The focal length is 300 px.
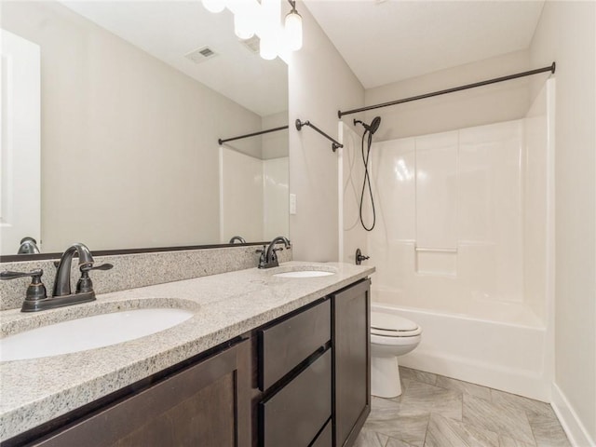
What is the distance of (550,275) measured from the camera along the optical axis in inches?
70.4

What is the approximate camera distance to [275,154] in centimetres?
169

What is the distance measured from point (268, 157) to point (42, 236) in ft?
3.57

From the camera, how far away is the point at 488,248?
8.30ft

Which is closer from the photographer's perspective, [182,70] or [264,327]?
[264,327]

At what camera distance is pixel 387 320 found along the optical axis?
6.40 feet

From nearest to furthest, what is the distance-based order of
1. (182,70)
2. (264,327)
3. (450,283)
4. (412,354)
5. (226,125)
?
1. (264,327)
2. (182,70)
3. (226,125)
4. (412,354)
5. (450,283)

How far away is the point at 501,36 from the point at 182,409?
3.05 metres

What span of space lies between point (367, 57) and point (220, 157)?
1.90 meters

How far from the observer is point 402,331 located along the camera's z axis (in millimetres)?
1774

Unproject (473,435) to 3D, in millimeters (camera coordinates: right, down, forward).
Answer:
(878, 1059, 1495)

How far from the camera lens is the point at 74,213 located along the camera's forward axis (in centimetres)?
84

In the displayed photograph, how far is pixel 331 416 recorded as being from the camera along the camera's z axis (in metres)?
1.08

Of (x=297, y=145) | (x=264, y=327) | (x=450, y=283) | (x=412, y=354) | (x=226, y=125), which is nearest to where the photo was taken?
(x=264, y=327)

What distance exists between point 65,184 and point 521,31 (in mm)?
3006

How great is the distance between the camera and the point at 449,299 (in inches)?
105

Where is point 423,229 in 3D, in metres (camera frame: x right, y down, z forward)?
(1.17, 0.06, 2.79)

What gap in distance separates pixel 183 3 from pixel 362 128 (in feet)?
6.89

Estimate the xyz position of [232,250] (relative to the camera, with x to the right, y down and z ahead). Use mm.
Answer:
(-307, 124, 1397)

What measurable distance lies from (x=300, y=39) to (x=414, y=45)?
1303 millimetres

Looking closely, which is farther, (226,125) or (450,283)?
(450,283)

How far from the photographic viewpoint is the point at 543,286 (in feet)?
6.51

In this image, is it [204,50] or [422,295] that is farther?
[422,295]
